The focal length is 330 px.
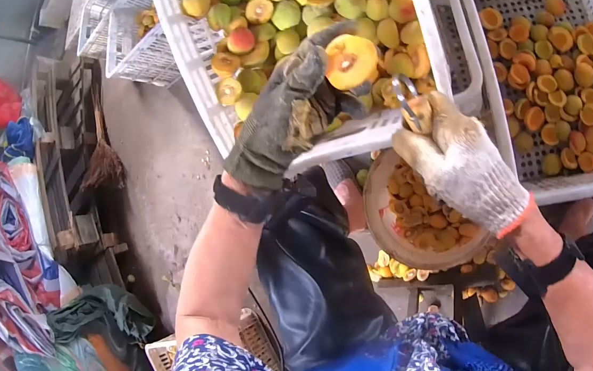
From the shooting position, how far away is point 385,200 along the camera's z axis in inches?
26.12

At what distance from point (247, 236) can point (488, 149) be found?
244 mm

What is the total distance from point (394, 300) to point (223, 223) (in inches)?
24.73

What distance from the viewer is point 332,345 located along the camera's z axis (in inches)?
16.06

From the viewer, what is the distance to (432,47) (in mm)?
304

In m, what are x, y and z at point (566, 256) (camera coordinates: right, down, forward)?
(0.222, 0.062, 0.201)

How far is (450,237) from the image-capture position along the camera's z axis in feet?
1.944

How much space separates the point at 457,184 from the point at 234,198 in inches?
8.13

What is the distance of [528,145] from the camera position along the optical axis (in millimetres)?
587

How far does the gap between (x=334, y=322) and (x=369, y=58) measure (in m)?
0.323

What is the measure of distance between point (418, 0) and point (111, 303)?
144.6 cm

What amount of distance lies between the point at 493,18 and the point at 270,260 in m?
0.696

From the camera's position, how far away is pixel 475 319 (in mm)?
419

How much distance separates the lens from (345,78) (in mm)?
282

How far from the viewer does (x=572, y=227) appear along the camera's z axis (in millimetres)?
485

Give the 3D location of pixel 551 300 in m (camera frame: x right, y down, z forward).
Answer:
(0.219, 0.106, 0.212)

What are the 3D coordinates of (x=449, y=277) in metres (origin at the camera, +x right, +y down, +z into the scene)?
(0.368, 0.230, 0.720)

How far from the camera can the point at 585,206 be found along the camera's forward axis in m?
0.475
